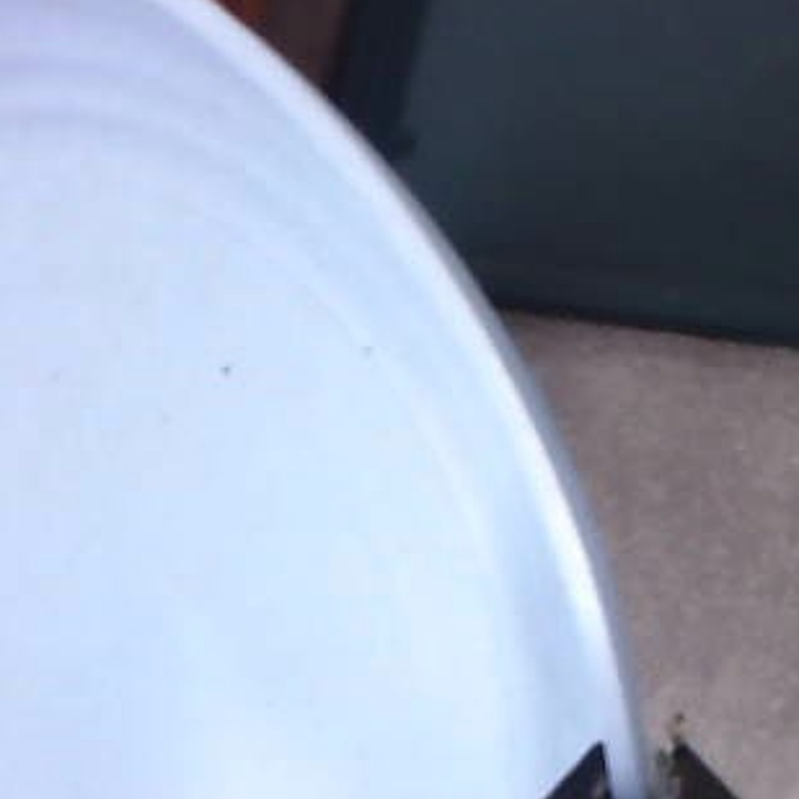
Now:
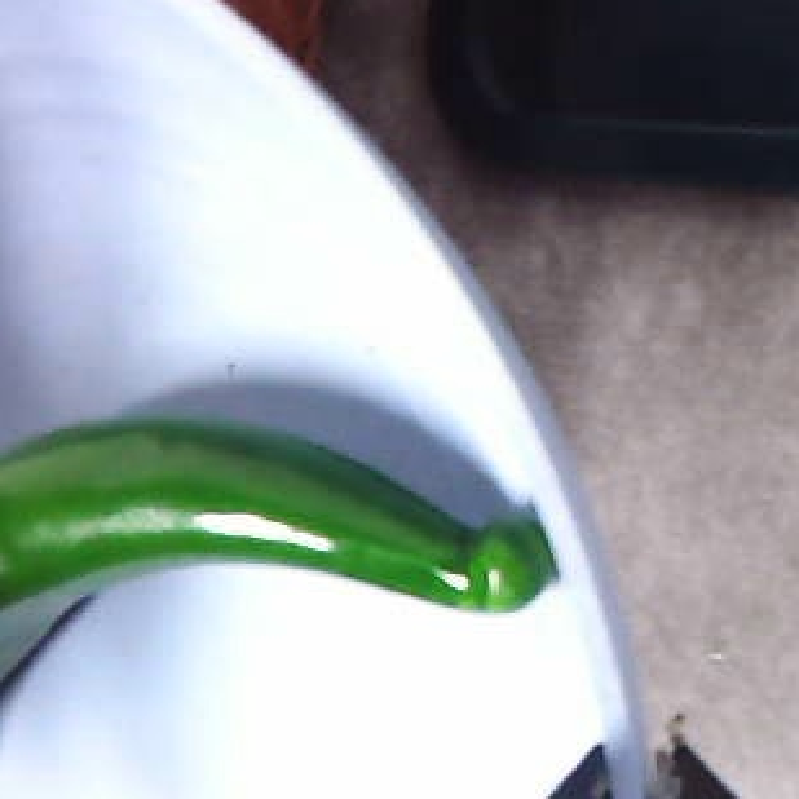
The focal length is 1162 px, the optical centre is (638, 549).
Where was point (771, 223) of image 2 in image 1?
[521, 330]
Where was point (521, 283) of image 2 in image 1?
hidden
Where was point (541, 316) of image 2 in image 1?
hidden
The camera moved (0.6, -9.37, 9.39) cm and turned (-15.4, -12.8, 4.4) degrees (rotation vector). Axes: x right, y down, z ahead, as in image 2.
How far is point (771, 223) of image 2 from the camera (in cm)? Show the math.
Match in image 1: (521, 330)
Lens distortion: small
With the camera's turn undone = (521, 330) rotated by (15.4, 12.8, -4.4) degrees = (753, -20)
Disparity in y = -20 - 223 = -243 px
Pixels from centre = -20 - 549 = -569 px
Depth = (focal length * move down - pixels from centre * move ahead) / disparity = (1162 * (-9.37) - (-569) * 9.39) / (-243) = (-10887.94 - (-5342.91)) / (-243) = -5545.03 / (-243) = 22.8 cm
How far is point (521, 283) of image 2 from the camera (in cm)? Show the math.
Match in image 1: hidden, so can't triangulate
Estimated depth: about 25.6 cm
